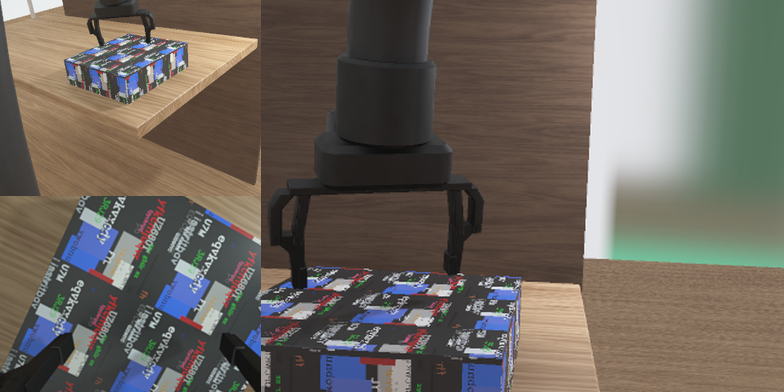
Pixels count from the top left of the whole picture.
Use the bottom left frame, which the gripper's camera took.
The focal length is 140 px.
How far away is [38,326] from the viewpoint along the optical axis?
0.131 metres

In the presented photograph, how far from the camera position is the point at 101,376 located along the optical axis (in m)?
0.132

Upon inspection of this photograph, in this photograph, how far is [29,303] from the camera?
0.200m

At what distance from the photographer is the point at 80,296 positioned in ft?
0.413

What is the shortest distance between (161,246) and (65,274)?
0.271 feet

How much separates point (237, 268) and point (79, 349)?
0.152 metres

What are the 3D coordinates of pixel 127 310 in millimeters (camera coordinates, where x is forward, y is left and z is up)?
(124, 2, -14)

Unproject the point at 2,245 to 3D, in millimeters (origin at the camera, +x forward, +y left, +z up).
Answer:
(195, 157, 61)

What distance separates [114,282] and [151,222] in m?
0.058

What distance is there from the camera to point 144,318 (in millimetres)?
124

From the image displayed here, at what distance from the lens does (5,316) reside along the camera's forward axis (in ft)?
0.669

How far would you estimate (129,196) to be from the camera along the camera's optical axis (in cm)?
11.5

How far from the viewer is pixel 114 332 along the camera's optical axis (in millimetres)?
127

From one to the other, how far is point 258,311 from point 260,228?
124 mm
